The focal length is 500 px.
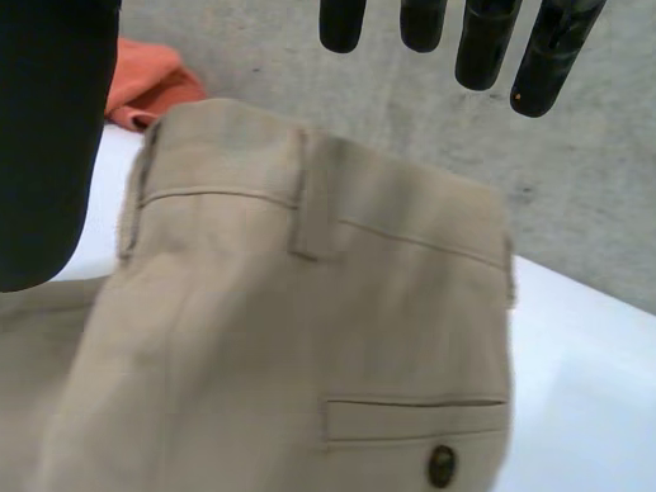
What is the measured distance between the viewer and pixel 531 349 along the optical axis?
0.412 m

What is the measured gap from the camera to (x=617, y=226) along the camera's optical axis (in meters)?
0.557

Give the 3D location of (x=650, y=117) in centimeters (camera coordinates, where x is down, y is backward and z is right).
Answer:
(-13.4, -51.4, 33.5)

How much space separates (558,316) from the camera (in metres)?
0.484

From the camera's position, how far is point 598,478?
297 millimetres

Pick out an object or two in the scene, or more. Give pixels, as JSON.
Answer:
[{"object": "buttoned back pocket", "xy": [423, 433]}]

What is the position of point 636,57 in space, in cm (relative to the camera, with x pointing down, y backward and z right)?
(-19.4, -50.6, 31.7)

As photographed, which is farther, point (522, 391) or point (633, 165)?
point (633, 165)

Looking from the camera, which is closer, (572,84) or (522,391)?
(522,391)

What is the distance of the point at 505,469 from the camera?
285 millimetres

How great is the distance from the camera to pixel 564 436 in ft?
1.060

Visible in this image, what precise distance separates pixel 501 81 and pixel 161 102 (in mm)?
444

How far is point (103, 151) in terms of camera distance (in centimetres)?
55.1

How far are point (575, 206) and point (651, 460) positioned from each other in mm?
318

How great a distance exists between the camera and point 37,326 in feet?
0.901

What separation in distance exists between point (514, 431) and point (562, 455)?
0.030 m

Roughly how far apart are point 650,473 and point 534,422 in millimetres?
72
